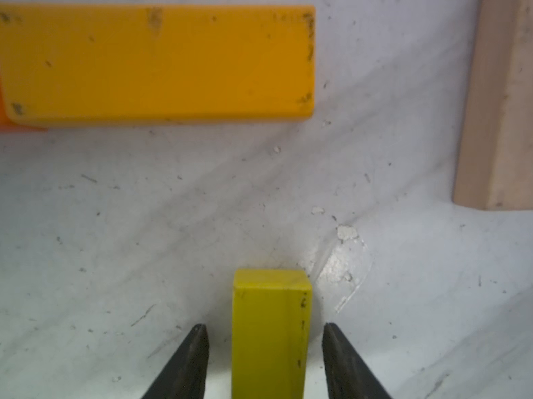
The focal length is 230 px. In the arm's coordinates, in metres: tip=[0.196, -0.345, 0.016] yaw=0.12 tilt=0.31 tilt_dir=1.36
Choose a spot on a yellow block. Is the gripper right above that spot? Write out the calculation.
Yellow block: pixel (107, 64)
Where the gripper would land: (259, 333)
Gap right in the picture ≈ -0.044 m
Gap up in the picture ≈ 0.092 m
Picture right, in the arm's axes = (cos(yaw), sin(yaw)) = (cos(0.12), sin(0.12)) = (0.993, 0.120)
Picture up, in the arm's axes = (-sin(yaw), cos(yaw)) = (-0.120, 0.993)
Move = gap right * picture right + gap up * picture up = -0.044 * (0.993, 0.120) + 0.092 * (-0.120, 0.993) = (-0.055, 0.086) m
Goal = tip + move = (0.196, -0.345) + (-0.055, 0.086) = (0.141, -0.259) m
Length of the move = sqrt((-0.055)^2 + 0.086^2) = 0.102 m
Lined up (within 0.02 m)? 0.102 >= 0.02, so no
